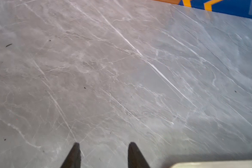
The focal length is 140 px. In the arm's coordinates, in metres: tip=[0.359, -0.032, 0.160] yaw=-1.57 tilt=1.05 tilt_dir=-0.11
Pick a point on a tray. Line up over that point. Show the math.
Tray: at (194, 165)
Where the gripper would land: (85, 161)
Gap right in the image ≈ 0.174 m
Gap up in the image ≈ -0.006 m
Image right, in the arm's axes = (cos(yaw), sin(yaw)) = (cos(-1.57), sin(-1.57)) = (0.001, -1.000)
Image up, in the arm's axes = (-sin(yaw), cos(yaw)) = (1.000, 0.001)
Move = gap right × image right + gap up × image up = 0.174 × (0.001, -1.000) + (-0.006) × (1.000, 0.001) = (-0.006, -0.174) m
New position = tip + move = (0.359, -0.032) + (-0.006, -0.174) = (0.353, -0.206) m
Length of the move = √((-0.006)² + (-0.174)²) = 0.174 m
Lined up before the move (within 0.02 m)? 0.174 ≥ 0.02, so no
